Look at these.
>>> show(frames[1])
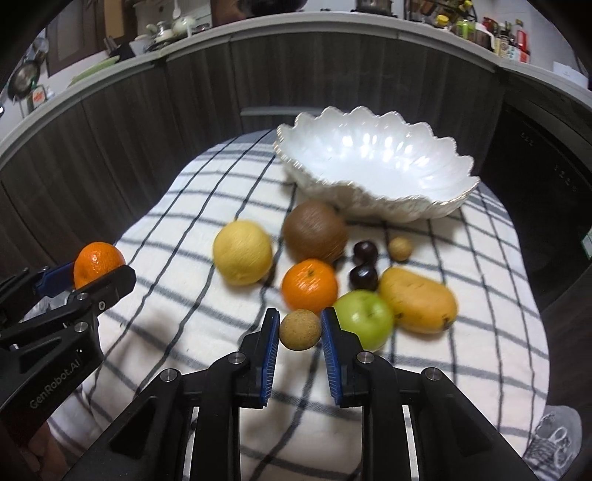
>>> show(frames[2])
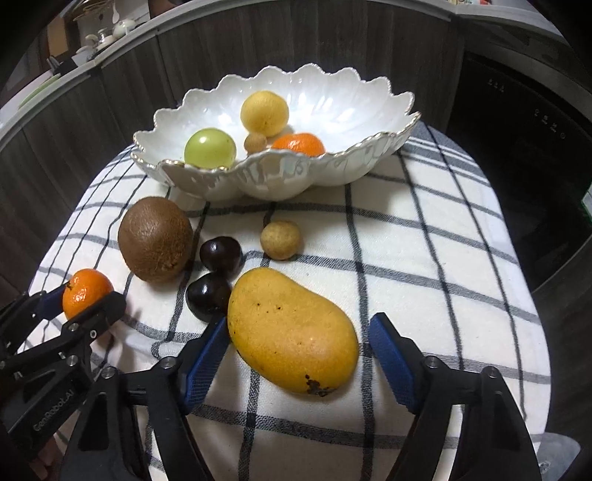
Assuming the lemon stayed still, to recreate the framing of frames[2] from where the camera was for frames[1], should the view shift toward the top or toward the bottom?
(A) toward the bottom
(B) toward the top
(A)
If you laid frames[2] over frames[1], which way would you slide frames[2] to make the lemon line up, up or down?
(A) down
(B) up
(A)
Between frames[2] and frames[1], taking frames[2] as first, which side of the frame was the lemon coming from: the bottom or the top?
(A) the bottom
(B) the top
(B)
